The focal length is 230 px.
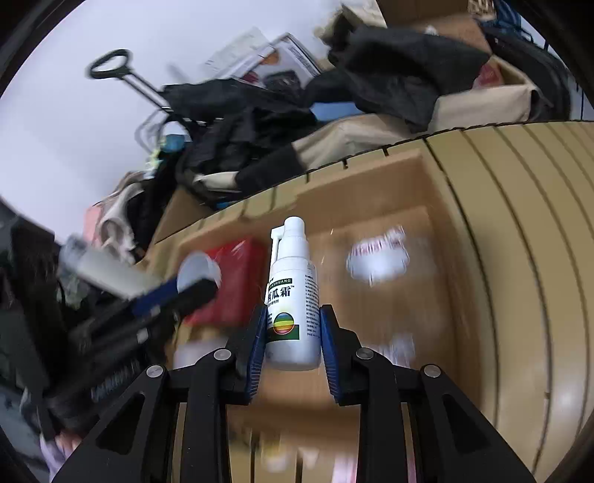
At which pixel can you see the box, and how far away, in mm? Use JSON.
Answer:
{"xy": [426, 185], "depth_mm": 163}

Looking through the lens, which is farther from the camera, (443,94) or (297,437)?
(443,94)

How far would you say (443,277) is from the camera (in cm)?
16.2

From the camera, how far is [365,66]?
8.51 inches

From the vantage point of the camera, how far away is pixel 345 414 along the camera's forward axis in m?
0.15

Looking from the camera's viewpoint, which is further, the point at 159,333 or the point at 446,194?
the point at 446,194

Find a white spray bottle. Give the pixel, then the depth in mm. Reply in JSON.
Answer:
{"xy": [293, 297], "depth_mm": 104}

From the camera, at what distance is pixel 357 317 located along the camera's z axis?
0.19 metres

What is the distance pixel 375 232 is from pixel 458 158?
144 millimetres

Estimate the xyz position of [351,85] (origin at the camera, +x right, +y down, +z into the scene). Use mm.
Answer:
(80, -230, 247)

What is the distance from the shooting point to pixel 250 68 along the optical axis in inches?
20.13

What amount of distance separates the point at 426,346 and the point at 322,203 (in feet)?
0.52

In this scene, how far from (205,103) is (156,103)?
6.31 inches

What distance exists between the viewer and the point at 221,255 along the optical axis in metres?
0.27

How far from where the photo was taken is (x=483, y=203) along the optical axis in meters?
0.17

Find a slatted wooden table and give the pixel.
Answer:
(520, 222)

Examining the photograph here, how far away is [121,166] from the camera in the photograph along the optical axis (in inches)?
36.26

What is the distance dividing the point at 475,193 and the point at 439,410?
22.2cm

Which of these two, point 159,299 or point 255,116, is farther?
point 255,116

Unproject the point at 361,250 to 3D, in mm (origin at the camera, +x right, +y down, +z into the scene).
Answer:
(66, -2, 217)
